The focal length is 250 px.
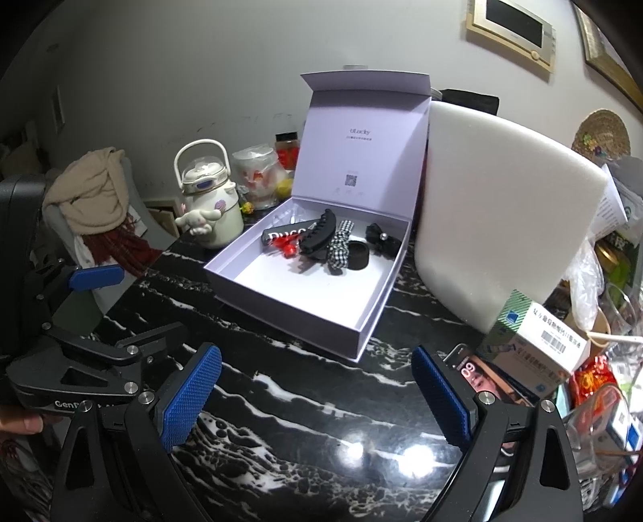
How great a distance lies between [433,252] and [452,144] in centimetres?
15.1

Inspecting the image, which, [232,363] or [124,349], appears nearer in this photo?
[124,349]

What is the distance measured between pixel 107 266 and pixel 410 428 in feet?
1.068

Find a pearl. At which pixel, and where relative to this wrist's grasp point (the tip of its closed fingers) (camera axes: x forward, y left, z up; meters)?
(381, 237), offset (0.239, -0.099, 0.093)

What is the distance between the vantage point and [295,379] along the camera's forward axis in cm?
25.1

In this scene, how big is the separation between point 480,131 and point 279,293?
32.1 centimetres

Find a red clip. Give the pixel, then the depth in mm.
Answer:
(287, 247), 390 mm

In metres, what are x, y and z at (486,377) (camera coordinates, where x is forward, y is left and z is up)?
(0.214, -0.191, -0.117)

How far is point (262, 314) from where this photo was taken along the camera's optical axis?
30.1 cm

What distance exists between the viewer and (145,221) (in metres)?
0.853

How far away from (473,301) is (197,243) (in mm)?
495

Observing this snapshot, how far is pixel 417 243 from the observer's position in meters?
0.367

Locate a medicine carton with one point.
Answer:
(550, 341)

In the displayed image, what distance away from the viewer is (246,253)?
38.0cm

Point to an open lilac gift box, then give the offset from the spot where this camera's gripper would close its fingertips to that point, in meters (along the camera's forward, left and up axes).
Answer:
[281, 317], offset (0.151, 0.042, -0.013)

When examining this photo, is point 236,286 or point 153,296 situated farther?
point 153,296

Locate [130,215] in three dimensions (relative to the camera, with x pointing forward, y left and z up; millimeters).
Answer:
(779, 763, 240)

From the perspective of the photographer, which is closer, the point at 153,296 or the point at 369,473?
the point at 369,473

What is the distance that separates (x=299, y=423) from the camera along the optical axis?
0.699 feet

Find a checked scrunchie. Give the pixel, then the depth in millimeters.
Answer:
(337,249), 344 millimeters

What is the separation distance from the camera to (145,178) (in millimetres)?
905

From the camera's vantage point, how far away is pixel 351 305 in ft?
1.052
